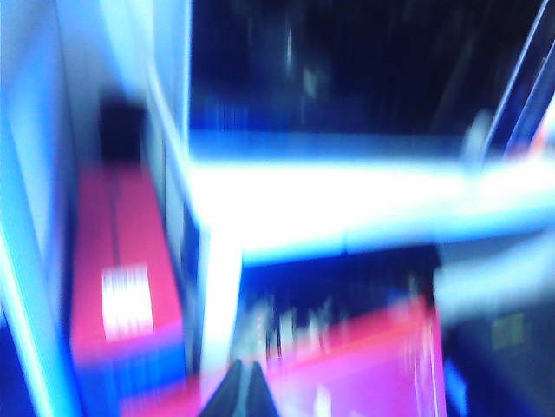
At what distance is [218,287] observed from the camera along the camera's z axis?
45.6cm

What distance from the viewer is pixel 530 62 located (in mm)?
420

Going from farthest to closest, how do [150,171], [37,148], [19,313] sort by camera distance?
[150,171]
[37,148]
[19,313]

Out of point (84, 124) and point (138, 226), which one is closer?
point (138, 226)

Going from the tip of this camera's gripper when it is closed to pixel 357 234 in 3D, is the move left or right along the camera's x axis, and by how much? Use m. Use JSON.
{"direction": "right", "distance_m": 0.100}

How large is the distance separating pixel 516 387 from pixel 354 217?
349mm

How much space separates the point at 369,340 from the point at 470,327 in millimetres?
234

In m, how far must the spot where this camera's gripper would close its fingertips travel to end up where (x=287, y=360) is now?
0.424

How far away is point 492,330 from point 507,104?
0.382m

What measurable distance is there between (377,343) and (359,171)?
226mm

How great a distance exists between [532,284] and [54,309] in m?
0.763

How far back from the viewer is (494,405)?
57.0 cm

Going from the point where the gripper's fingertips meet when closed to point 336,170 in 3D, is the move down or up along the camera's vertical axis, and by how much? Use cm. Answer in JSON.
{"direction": "up", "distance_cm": 8.4}

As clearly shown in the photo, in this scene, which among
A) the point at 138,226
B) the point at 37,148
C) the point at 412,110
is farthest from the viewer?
the point at 138,226

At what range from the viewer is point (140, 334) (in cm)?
42.9

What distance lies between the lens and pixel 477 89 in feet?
1.558

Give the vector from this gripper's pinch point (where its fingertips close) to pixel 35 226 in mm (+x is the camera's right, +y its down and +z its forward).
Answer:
(-211, -23, 255)

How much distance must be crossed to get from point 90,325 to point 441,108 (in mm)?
484

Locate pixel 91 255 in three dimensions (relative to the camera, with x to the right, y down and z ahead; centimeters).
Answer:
(-25.7, 6.2, 52.6)

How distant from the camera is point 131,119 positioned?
2.819 ft

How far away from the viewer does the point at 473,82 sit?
0.474 m

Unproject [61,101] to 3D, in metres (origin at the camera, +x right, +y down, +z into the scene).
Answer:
(-0.376, -0.182, 0.667)

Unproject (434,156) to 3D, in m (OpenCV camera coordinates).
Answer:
(0.190, -0.067, 0.504)

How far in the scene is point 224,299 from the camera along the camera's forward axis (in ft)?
1.529

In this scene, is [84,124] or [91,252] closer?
[91,252]

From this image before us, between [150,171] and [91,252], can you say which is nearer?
[91,252]

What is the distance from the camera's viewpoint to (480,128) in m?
0.495
